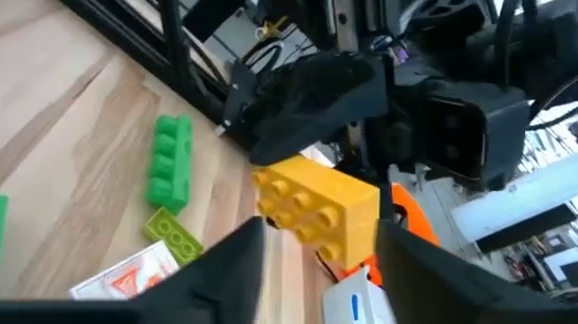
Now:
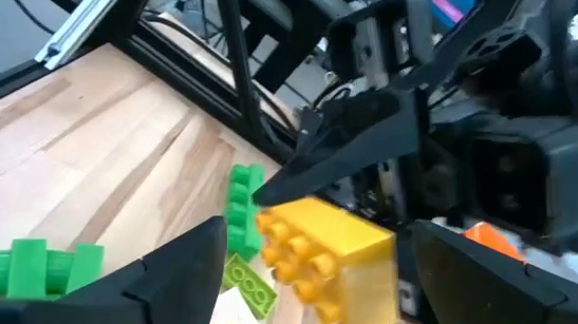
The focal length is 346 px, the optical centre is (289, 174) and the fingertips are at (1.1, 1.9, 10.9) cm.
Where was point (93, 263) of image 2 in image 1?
out of view
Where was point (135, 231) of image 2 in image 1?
[45, 181]
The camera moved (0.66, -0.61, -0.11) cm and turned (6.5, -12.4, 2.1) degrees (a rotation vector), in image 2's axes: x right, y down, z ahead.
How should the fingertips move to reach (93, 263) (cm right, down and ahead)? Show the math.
Same point in image 1: out of view, so can't triangulate
Depth by eye ≈ 24.9 cm
Right of the camera ≈ -14.3 cm
Down from the camera ≈ 6.5 cm
Offset = (right, down, depth) − fingertips = (-14.3, 6.5, 24.9) − (1.1, 1.9, 10.9) = (-15.4, 4.6, 14.0) cm
Between the fingers? no
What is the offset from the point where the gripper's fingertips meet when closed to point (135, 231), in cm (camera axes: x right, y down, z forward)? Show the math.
Same point in image 1: (45, 181)
Lens distortion: small
Corrected for the turn = (45, 181) rotated by (-6.5, 12.4, -2.1) degrees = (143, 224)
Disparity in x = 143 − 135 = 8 px, too small to triangulate
Depth by eye ≈ 31.8 cm
Right of the camera ≈ -14.3 cm
Down from the camera ≈ 5.3 cm
Offset = (right, down, depth) − fingertips = (-14.3, 5.3, 31.8) − (1.1, 1.9, 10.9) = (-15.4, 3.4, 20.9) cm
Between the fingers? no
